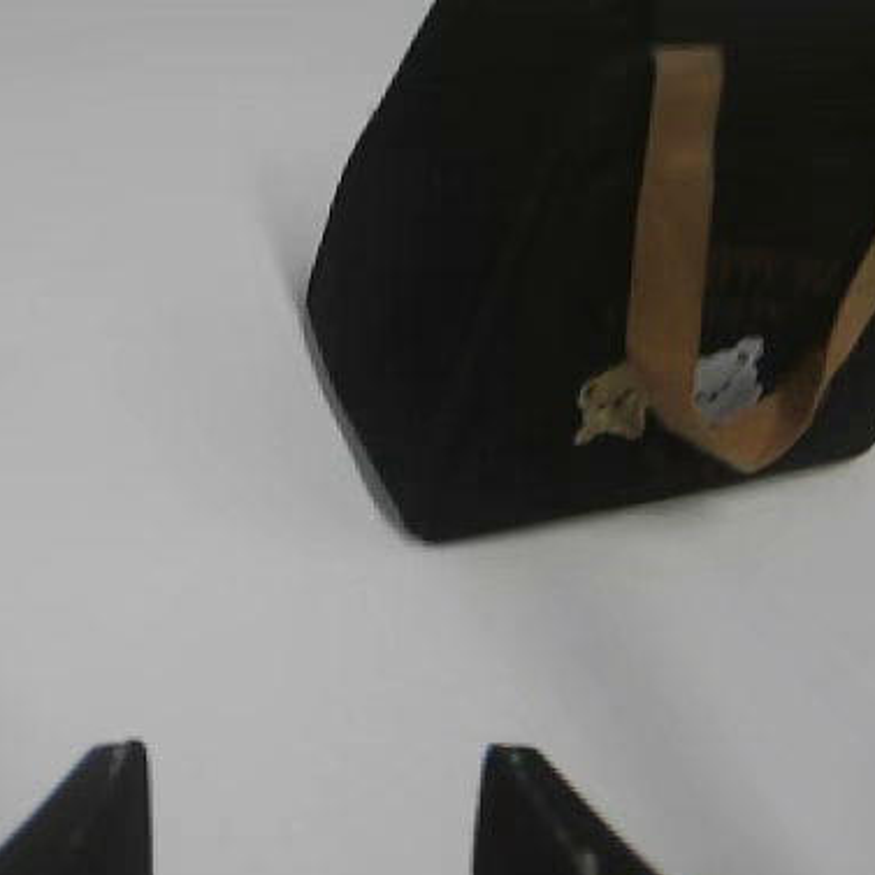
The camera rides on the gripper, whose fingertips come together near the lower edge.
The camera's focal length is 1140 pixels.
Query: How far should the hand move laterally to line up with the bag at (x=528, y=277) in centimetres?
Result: 5.5 cm right
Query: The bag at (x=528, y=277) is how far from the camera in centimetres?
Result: 29.1 cm
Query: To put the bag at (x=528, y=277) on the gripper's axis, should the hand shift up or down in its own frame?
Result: up
